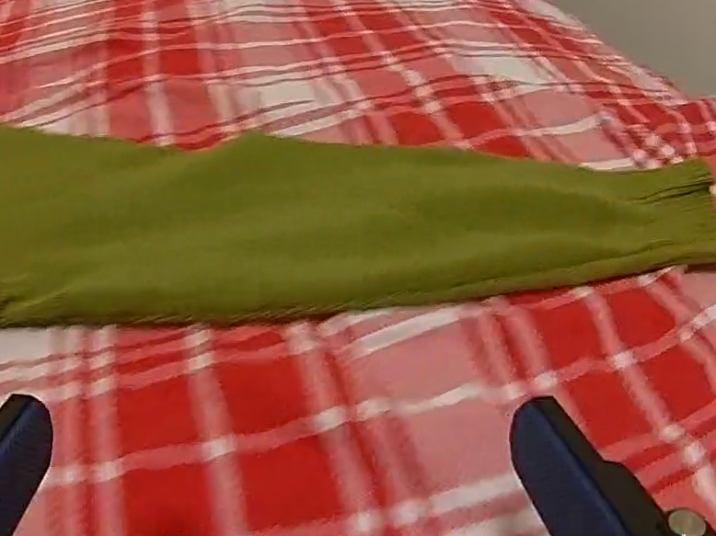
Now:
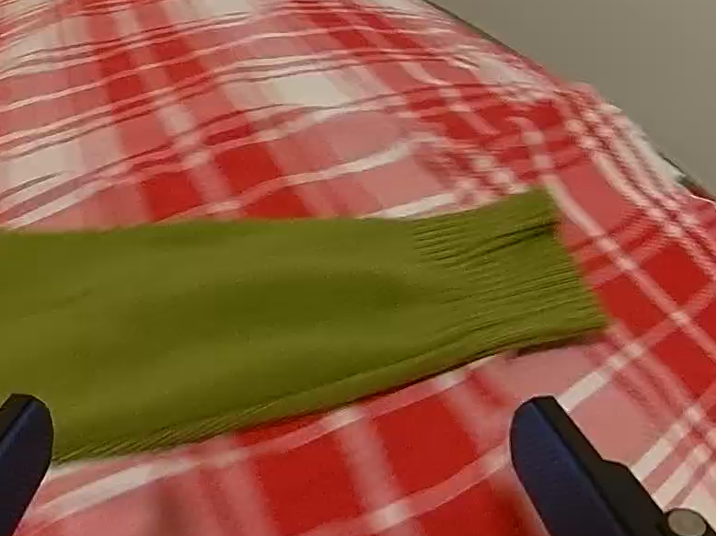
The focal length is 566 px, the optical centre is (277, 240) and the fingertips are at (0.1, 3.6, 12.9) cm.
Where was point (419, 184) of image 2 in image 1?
[605, 149]
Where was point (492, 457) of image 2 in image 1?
[683, 330]
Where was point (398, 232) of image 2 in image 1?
[601, 176]
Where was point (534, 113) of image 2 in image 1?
[683, 111]
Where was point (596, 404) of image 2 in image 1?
out of view
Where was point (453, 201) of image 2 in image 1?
[631, 165]
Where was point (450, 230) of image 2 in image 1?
[638, 180]
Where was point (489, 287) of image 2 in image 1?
[673, 219]
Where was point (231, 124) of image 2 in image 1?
[454, 84]
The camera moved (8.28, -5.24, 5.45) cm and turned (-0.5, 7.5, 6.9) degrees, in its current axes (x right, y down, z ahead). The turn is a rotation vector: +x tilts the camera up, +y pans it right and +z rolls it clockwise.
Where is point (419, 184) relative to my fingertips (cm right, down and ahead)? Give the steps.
Match in image 1: (605, 149)
Lens distortion: too large to triangulate
Estimated depth ≈ 27.2 cm
Right of the camera ≈ 7.0 cm
Down from the camera ≈ -2.8 cm
Offset = (right, down, depth) - fingertips = (7.0, -2.8, 27.2) - (0.1, 3.6, 12.9) = (6.9, -6.4, 14.3) cm
Between the fingers? no
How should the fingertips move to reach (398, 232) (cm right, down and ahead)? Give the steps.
Match in image 1: (601, 176)
Lens distortion: too large to triangulate
Estimated depth ≈ 24.4 cm
Right of the camera = (x - centre x) * depth / focal length = (398 - 277) * 24.4 / 566 = 5.2 cm
Down from the camera = (y - centre y) * depth / focal length = (232 - 240) * 24.4 / 566 = -0.3 cm
Offset = (right, down, depth) - fingertips = (5.2, -0.3, 24.4) - (0.1, 3.6, 12.9) = (5.1, -3.9, 11.5) cm
Between the fingers? no
